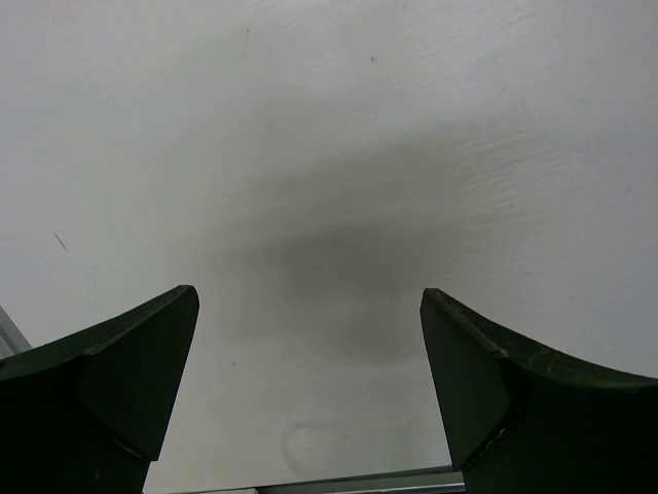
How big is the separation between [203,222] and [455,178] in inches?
5.81

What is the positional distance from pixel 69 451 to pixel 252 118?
17.4cm

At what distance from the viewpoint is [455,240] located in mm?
229

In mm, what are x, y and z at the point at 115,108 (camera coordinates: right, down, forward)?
(-113, -78, 219)

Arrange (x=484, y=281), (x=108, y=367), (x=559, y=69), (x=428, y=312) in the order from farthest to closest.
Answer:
(x=484, y=281), (x=559, y=69), (x=428, y=312), (x=108, y=367)

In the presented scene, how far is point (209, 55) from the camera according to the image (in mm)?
201

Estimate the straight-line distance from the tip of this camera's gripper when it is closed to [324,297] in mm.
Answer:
108

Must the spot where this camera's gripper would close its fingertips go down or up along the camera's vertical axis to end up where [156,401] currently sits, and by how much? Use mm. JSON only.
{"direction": "down", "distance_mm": 27}

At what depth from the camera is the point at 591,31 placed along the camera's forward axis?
0.177m

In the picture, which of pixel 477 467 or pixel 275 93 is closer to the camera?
pixel 477 467

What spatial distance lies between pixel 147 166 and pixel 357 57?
132 millimetres

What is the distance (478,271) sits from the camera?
235mm

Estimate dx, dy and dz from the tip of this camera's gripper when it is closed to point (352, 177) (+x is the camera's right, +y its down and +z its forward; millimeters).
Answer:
(22, -57, 71)

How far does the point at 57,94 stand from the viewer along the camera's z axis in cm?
22.0

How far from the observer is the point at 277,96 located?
20.6cm

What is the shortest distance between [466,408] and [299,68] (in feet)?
0.555

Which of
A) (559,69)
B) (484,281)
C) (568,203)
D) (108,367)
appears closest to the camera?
(108,367)

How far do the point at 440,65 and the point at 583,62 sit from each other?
0.210ft

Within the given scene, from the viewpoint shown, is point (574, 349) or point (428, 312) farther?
point (574, 349)

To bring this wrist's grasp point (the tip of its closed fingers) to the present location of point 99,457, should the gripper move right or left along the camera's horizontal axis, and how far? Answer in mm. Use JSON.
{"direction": "left", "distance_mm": 43}

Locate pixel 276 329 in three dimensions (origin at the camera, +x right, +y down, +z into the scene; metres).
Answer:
(-0.030, 0.053, 0.273)

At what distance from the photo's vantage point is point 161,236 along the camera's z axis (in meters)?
0.251

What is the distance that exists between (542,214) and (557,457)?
18.0 centimetres

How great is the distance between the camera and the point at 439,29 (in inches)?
7.26

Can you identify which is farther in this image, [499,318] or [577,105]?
[499,318]

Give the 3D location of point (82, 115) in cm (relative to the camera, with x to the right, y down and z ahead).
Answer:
(-13.3, -7.6, 22.4)

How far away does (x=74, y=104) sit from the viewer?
0.727 feet
